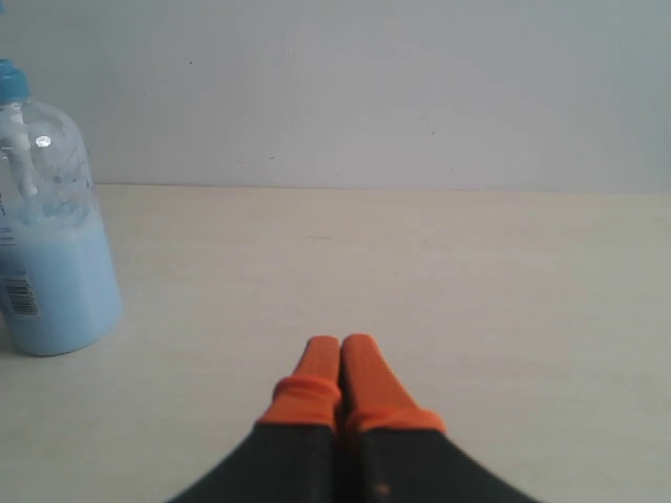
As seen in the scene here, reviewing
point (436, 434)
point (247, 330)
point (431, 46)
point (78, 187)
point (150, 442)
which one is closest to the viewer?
point (436, 434)

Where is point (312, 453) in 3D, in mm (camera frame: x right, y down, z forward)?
(-3, 31, 72)

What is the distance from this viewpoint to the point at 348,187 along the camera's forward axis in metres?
0.715

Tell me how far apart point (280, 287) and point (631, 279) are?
346 millimetres

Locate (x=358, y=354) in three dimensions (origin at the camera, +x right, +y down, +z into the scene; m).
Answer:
(0.005, 0.025, 0.105)

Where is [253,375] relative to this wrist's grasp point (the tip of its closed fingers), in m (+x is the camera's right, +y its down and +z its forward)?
(-0.063, 0.076, 0.272)

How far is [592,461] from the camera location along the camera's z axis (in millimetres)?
329

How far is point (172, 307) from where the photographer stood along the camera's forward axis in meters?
0.468

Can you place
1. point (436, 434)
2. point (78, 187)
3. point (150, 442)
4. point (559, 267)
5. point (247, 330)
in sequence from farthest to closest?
1. point (559, 267)
2. point (247, 330)
3. point (78, 187)
4. point (150, 442)
5. point (436, 434)

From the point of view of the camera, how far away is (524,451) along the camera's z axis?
0.335 metres

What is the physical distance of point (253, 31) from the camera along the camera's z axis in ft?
2.036

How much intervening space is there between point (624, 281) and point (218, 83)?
0.511 m

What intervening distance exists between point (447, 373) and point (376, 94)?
1.244 ft

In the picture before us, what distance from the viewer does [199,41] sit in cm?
63.0

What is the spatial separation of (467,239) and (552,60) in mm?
240

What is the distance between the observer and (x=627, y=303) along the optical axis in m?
0.479

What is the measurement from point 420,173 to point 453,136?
64 millimetres

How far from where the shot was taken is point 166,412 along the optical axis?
0.361m

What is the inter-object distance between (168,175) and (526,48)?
0.490 meters

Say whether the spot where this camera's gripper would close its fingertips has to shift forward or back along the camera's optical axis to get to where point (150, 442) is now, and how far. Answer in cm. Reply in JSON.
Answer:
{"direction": "forward", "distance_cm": 21.9}

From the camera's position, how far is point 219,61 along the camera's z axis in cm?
64.1

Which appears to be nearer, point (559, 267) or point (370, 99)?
point (559, 267)

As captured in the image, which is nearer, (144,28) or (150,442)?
(150,442)

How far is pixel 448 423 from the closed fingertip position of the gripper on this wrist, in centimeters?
26.4

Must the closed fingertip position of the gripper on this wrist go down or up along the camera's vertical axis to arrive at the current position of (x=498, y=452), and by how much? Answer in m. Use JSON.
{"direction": "down", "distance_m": 0.108}

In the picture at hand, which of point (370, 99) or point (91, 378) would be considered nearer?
point (91, 378)

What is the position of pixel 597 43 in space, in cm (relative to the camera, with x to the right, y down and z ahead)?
(30.5, -21.7, 60.5)
